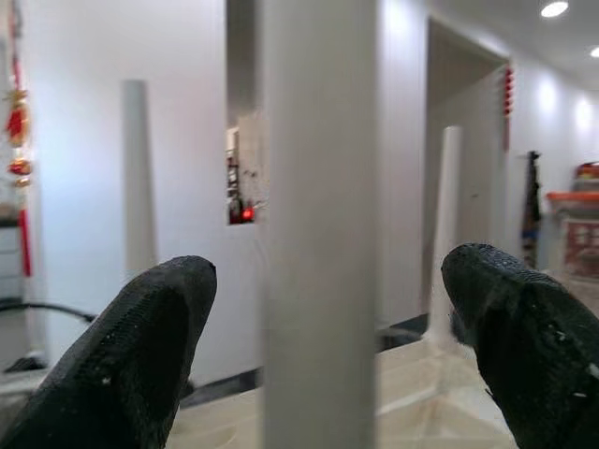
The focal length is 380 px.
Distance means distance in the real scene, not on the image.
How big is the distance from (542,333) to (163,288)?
69 millimetres

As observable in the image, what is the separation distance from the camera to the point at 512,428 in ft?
0.24

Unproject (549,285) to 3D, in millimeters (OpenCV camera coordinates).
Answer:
(46, 12, 70)

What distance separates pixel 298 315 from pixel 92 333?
44 mm

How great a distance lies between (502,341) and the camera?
0.07 metres

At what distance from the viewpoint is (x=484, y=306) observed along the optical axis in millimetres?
79

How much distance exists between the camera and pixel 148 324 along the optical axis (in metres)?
0.07

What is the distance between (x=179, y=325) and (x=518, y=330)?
0.07m

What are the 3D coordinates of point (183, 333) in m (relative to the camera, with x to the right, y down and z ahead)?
(-0.025, 0.024, 0.079)

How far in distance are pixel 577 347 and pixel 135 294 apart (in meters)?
0.08

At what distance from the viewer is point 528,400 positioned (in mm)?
67

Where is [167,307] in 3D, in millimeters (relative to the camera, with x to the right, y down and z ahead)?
(-26, 17, 72)

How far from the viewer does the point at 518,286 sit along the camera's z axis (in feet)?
0.23

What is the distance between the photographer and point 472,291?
8.5 cm

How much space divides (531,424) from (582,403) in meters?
0.01

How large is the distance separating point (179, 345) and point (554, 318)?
0.07m

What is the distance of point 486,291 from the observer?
0.08m

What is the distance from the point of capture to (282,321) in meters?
0.09
